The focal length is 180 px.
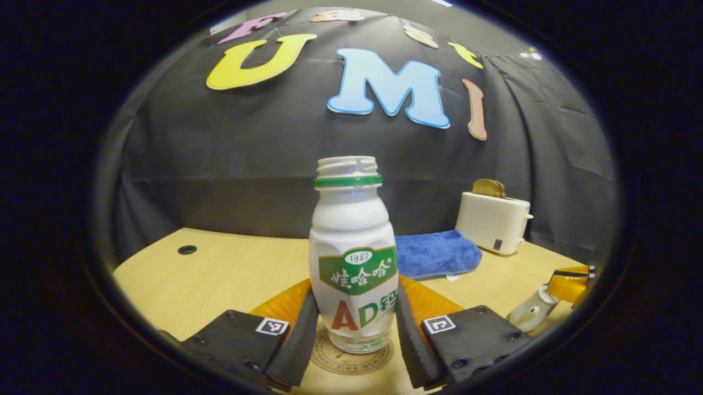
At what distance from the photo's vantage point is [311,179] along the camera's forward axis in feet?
1.303

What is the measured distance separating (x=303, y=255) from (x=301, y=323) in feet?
0.984

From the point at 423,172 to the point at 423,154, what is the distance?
55mm

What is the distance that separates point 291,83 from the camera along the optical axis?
31.8cm

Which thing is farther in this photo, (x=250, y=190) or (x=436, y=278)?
(x=250, y=190)

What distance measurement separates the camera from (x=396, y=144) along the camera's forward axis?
40.0 cm

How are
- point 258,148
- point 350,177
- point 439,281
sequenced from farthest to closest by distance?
point 258,148 → point 439,281 → point 350,177

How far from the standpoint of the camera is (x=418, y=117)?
38.0 centimetres

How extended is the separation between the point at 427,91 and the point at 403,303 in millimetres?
532

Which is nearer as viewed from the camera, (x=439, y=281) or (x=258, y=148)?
(x=439, y=281)

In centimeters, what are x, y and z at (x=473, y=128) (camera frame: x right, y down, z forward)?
(40.2, -27.7, 43.8)

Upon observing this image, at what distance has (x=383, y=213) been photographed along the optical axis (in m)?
0.088

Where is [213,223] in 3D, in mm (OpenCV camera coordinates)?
(-397, 72, 381)

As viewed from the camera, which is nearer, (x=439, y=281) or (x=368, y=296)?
(x=368, y=296)

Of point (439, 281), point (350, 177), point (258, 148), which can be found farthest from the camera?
point (258, 148)

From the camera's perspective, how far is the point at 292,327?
0.060 meters

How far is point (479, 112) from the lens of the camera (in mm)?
425

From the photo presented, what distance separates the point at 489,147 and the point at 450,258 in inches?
19.21

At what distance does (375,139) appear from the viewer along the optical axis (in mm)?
388

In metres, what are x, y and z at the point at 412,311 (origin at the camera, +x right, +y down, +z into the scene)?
(0.032, 0.069, 0.074)

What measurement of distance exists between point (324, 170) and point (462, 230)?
48.8 cm

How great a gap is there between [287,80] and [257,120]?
14.0cm

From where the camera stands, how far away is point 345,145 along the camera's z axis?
0.381 meters
